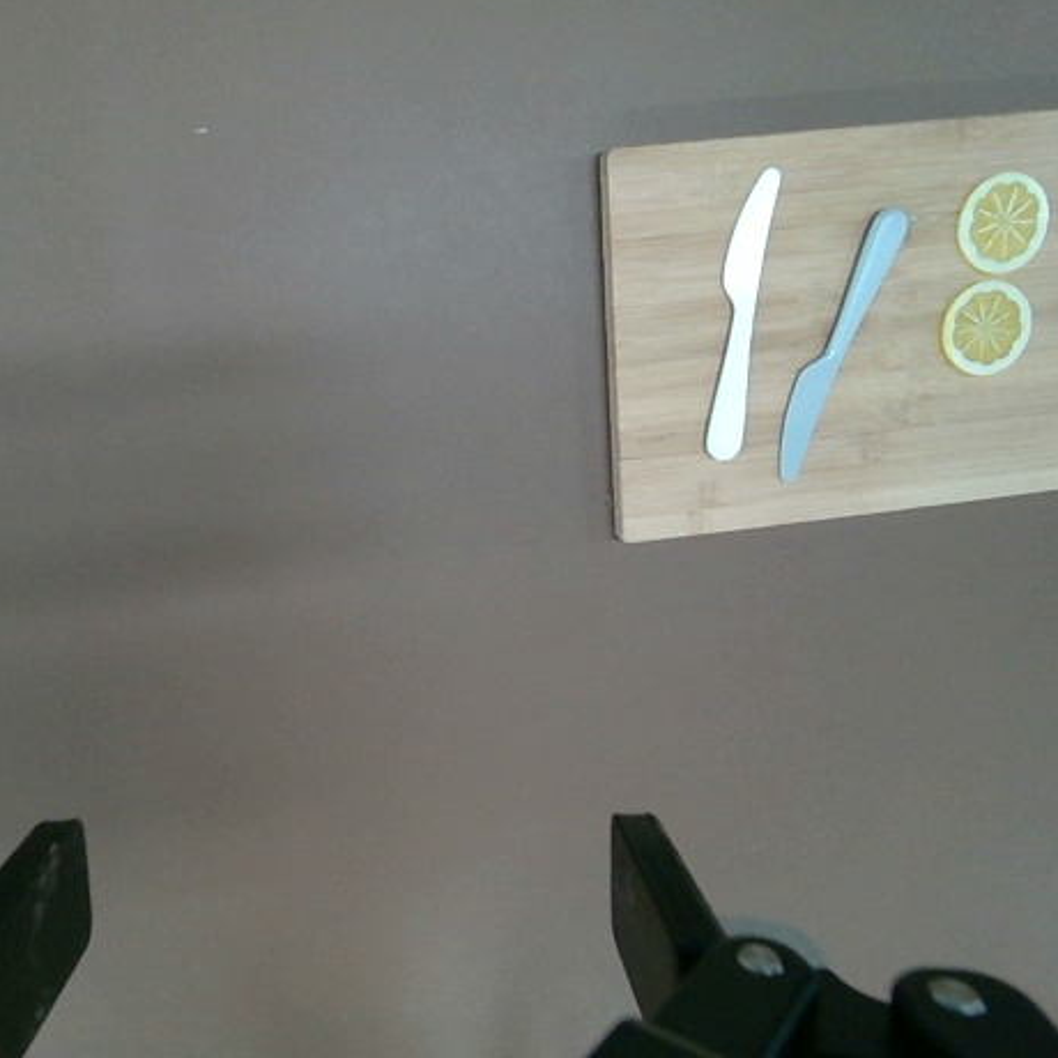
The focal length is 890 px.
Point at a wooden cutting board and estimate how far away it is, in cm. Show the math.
Location: (863, 449)
Edges: (858, 126), (893, 509)
Span in the image = √((893 - 858)² + (509 - 126)²) = 385 px
True span ≈ 23.8 cm
Distance = focal length · true span / span in the image = 890 · 23.8 / 385 = 55.0 cm
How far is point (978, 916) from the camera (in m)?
0.684
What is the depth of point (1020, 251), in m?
0.543
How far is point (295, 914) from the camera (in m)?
0.627
